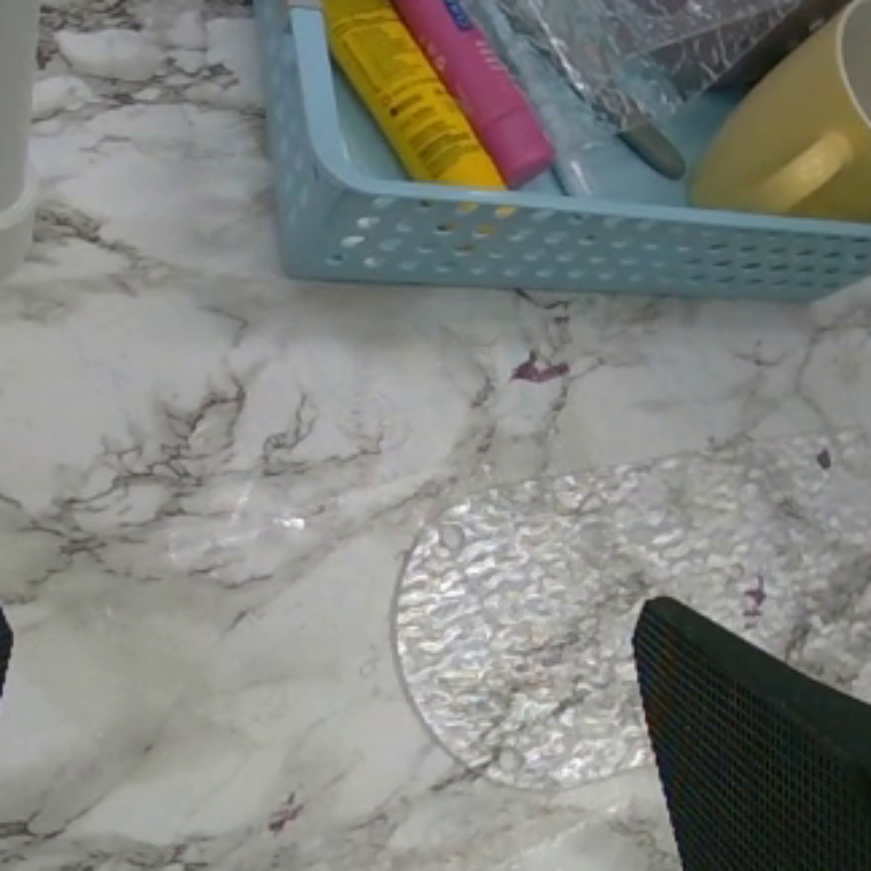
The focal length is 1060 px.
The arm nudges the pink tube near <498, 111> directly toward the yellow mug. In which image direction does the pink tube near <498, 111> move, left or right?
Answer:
Right.
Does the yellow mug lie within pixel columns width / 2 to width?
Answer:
Yes.
